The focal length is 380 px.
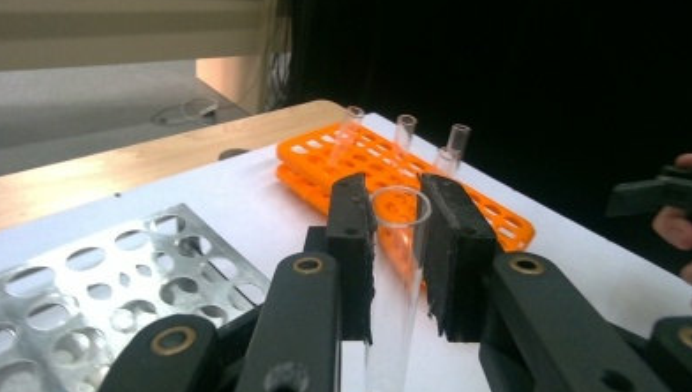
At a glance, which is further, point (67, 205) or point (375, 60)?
point (375, 60)

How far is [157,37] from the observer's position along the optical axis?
4.744 ft

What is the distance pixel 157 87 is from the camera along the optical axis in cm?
204.5

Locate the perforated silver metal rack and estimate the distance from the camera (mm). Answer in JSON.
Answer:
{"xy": [89, 299], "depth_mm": 182}

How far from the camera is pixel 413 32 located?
4.006ft

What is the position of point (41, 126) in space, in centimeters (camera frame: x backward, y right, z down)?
(-156.9, -123.0, -28.2)

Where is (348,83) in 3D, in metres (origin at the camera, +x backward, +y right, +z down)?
(-1.476, 0.011, -0.430)

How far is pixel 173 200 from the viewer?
35.8 cm

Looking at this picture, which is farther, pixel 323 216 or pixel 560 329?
pixel 323 216

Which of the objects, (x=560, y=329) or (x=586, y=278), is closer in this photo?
(x=560, y=329)

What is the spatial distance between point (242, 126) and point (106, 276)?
0.37 m

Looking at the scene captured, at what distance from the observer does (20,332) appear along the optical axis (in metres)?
0.16

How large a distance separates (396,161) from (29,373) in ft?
1.08

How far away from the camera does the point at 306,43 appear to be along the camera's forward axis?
1.39 metres

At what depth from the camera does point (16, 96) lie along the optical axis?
67.67 inches

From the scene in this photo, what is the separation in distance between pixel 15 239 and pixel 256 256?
6.93 inches

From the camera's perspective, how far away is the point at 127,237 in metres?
0.22

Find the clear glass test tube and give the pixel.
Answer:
[396, 290]

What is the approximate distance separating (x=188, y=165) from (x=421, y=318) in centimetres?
30.7
